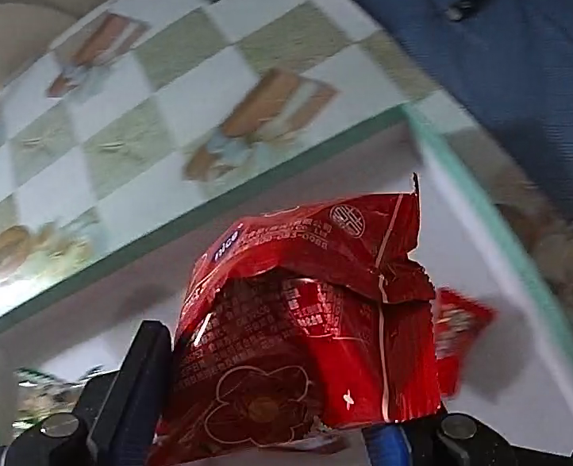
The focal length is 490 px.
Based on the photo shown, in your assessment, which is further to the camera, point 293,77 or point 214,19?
point 214,19

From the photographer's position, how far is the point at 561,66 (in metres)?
0.251

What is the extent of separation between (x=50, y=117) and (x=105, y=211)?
12.5 cm

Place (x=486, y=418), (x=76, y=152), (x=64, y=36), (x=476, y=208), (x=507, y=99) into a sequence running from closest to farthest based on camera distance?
(x=486, y=418) < (x=476, y=208) < (x=507, y=99) < (x=76, y=152) < (x=64, y=36)

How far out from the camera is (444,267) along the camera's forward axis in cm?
22.6

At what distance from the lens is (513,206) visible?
227 mm

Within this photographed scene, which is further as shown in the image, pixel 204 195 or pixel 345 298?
pixel 204 195

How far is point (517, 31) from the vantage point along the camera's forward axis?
0.884ft

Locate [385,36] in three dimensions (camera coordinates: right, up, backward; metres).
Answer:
(0.065, 0.125, -0.290)

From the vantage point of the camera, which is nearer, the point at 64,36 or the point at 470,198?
the point at 470,198

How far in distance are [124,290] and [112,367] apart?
44mm

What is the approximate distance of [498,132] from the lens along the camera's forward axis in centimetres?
24.6

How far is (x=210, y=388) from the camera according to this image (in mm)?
97

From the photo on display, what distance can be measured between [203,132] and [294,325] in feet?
0.733

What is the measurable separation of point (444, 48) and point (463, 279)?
0.488 feet

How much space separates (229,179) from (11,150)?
21.0 cm

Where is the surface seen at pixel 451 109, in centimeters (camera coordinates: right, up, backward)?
(9.4, 6.9, -25.9)

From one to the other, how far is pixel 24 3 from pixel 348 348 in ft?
1.408

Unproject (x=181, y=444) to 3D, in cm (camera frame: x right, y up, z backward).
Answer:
(-2.2, -4.6, -9.7)

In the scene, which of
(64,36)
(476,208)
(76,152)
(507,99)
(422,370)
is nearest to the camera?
(422,370)

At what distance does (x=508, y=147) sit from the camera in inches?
9.49

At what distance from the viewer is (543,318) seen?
0.615 feet

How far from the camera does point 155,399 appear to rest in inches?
3.66
